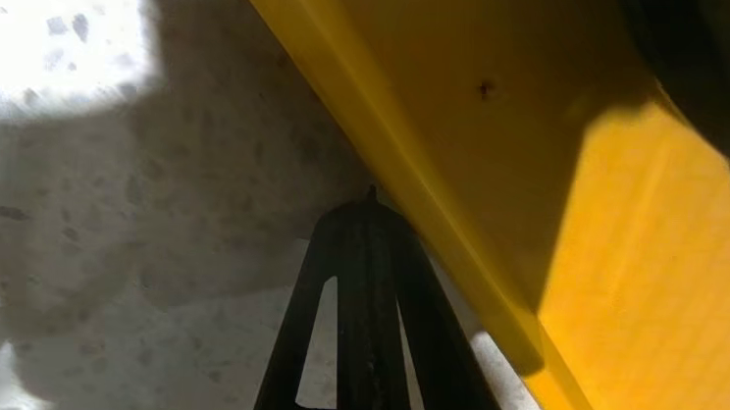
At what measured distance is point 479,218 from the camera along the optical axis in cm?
13.6

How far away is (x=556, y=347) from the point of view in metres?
0.169

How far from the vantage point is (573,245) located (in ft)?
0.506

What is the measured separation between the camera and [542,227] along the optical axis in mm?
149

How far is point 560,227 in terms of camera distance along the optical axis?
0.150 m

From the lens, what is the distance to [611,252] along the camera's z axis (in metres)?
0.158

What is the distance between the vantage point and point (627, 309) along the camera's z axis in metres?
0.169

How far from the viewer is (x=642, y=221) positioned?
0.503 feet

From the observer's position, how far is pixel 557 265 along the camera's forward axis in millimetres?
156
